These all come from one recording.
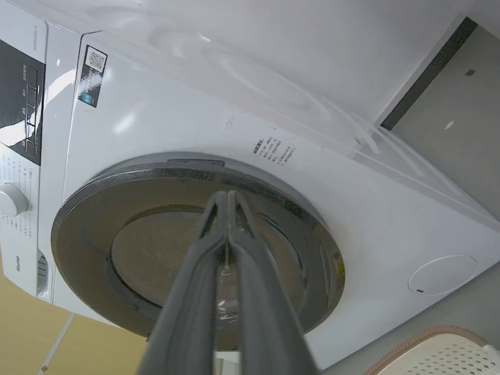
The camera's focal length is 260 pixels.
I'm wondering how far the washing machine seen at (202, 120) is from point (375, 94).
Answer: 66.9 centimeters or so.
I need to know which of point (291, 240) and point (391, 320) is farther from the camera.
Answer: Point (391, 320).
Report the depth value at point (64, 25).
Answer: It's 24.8 centimeters away.
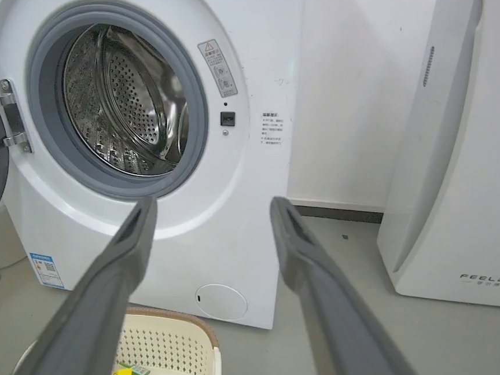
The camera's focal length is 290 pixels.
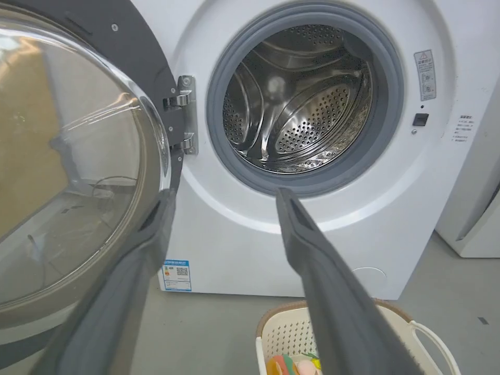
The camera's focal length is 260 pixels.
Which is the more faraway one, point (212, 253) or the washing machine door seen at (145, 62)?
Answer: My answer is point (212, 253).
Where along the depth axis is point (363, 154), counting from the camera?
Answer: It's 49.0 centimeters away.
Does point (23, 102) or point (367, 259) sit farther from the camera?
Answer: My answer is point (367, 259).
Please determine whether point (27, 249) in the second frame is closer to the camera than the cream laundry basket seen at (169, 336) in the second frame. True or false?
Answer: False.
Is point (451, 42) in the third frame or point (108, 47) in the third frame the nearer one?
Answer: Point (108, 47) in the third frame is closer to the camera.
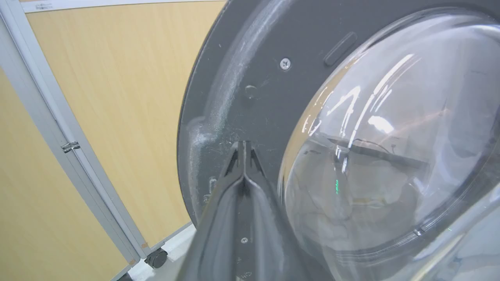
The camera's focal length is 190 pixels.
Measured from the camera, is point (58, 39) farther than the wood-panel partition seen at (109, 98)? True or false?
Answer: False.
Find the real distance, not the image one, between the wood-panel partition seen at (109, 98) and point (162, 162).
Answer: About 26.1 centimeters.
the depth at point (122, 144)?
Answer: About 56.5 centimeters.
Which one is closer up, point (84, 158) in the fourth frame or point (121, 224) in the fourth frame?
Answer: Point (84, 158) in the fourth frame, it seems.
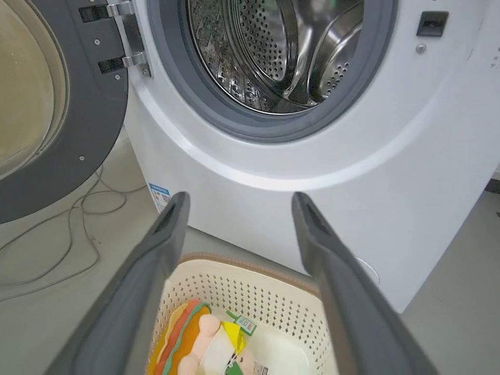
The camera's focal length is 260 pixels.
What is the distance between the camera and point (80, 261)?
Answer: I'd estimate 63.6 centimeters.
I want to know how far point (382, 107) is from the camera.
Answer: It's about 30.5 centimeters away.
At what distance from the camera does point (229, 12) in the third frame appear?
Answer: Somewhere near 37.3 centimeters.
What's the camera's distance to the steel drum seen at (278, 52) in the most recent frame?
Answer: Estimated at 68.5 centimeters.
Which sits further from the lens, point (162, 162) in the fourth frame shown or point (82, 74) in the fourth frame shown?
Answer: Point (162, 162) in the fourth frame shown lies farther out.
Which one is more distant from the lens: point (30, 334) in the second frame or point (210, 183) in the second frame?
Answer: Point (30, 334) in the second frame, I'd say.
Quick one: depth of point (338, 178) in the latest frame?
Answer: The camera is 37.6 centimeters from point (338, 178) in the latest frame.
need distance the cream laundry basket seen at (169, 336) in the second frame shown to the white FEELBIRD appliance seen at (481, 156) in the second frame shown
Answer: About 64.9 centimeters, straight-line.
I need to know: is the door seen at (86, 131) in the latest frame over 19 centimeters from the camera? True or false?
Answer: True.
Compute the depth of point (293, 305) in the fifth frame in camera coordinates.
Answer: The depth is 42.2 centimeters.
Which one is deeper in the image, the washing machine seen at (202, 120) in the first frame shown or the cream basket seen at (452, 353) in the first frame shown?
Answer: Probably the cream basket.
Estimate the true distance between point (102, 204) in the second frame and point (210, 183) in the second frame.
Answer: Just about 24.2 centimeters.
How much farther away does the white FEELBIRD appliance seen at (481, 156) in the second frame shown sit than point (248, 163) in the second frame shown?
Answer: Estimated 10.2 centimeters.
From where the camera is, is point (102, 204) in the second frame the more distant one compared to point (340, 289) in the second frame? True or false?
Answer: True.
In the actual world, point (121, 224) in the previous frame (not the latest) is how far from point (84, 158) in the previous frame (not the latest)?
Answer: 26.4 centimeters
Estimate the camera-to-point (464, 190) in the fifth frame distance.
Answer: 29.7 centimeters, roughly.
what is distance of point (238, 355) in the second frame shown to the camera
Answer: 59.6 centimeters, roughly.
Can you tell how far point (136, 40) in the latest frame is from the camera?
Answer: 40.9 centimeters.
